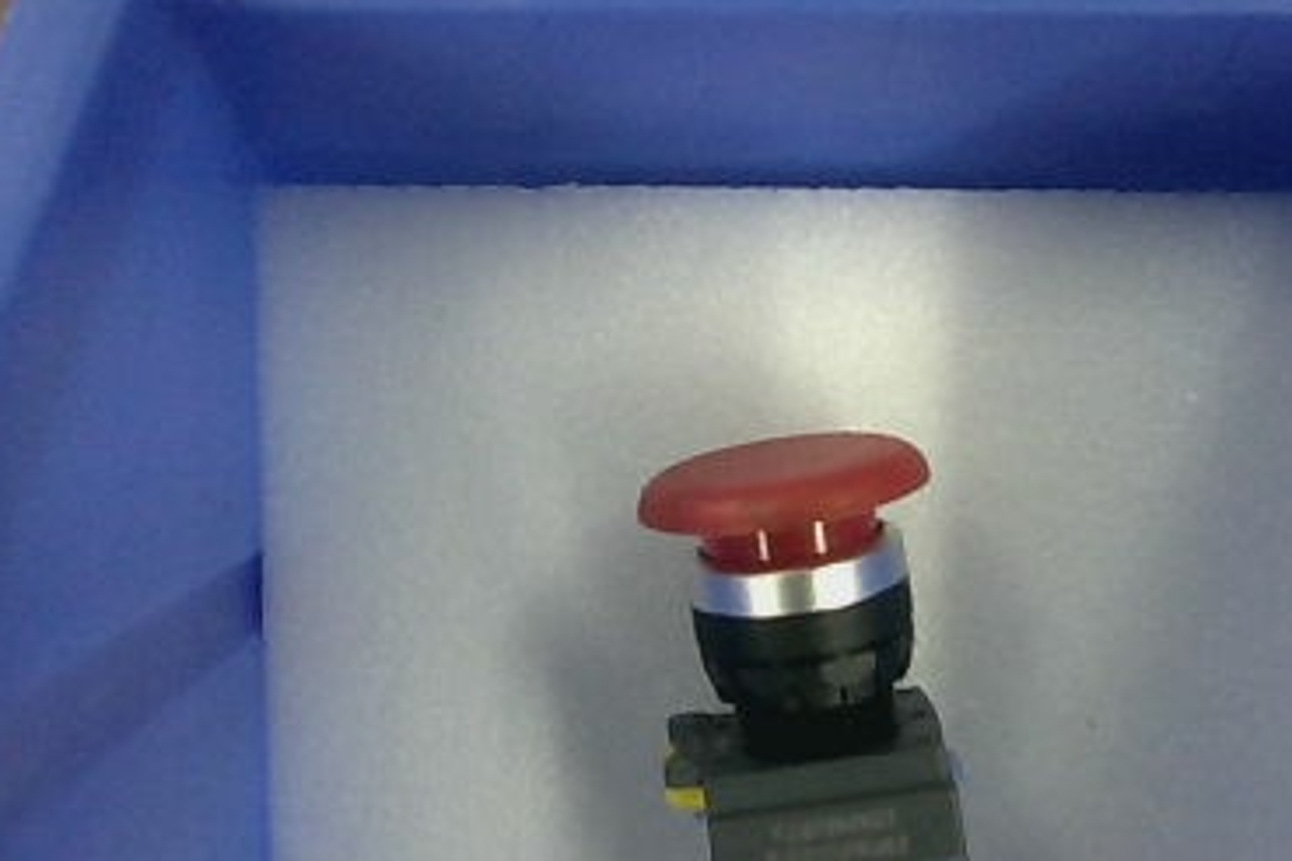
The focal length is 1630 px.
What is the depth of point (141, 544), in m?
0.19
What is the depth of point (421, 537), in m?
0.24
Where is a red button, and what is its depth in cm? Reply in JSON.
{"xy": [786, 502], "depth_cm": 20.4}
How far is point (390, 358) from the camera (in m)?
0.23
